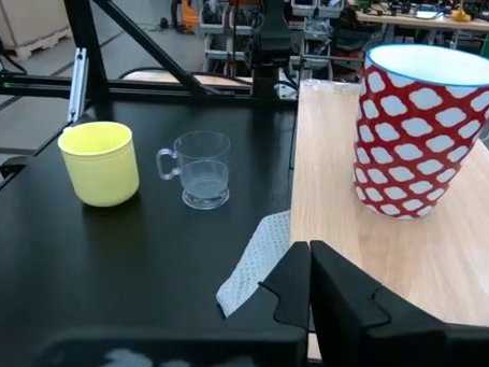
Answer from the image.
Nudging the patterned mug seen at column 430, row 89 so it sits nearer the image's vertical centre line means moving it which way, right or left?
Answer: left
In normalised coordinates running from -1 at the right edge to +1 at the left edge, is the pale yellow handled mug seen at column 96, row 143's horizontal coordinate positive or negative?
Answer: positive
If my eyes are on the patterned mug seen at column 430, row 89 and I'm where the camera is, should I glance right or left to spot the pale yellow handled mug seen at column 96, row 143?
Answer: left
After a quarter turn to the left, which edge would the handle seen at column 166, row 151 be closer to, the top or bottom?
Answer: bottom
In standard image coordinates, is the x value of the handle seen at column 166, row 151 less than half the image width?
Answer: yes
